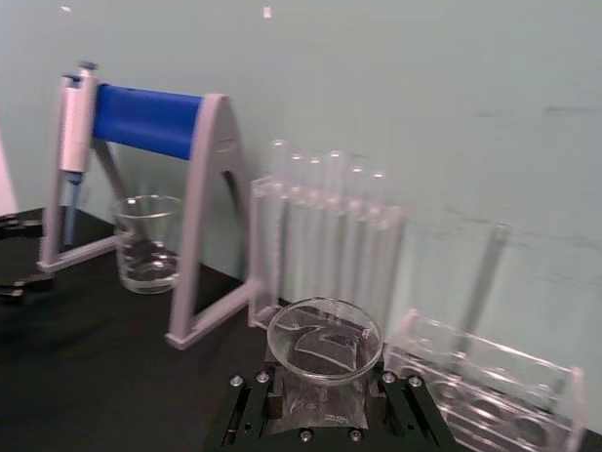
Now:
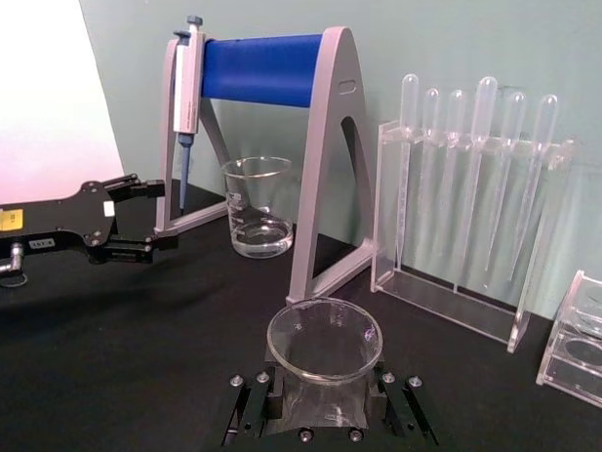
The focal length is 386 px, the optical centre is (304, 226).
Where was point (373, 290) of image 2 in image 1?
[251, 325]
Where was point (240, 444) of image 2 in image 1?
on the gripper
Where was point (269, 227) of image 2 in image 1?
[161, 263]
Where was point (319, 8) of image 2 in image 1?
[210, 67]
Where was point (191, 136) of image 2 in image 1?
[81, 174]
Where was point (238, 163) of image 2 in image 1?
[131, 201]
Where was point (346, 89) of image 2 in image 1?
[224, 147]
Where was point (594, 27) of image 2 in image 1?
[412, 120]
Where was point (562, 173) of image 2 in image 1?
[394, 230]
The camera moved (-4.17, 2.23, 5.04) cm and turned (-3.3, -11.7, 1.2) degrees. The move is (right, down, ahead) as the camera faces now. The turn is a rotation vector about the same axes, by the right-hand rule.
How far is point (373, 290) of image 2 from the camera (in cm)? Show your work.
Same point in image 1: (251, 325)
Lens distortion: small
With the camera's turn undone = (251, 325) rotated by (3.3, 11.7, -1.2) degrees = (332, 301)
Disparity in x = 332 - 373 = -41 px
Pixels from centre = 332 - 304 = 28 px
Depth = (focal length × move right - pixels from centre × move ahead) / disparity = (386 × (-4.17) - 28 × 5.04) / (-41) = (-1609.62 - 141.12) / (-41) = -1750.74 / (-41) = 42.7 cm
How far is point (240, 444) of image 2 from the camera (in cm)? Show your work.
Same point in image 1: it moves with the camera, so can't triangulate
Depth ≈ 11.4 cm
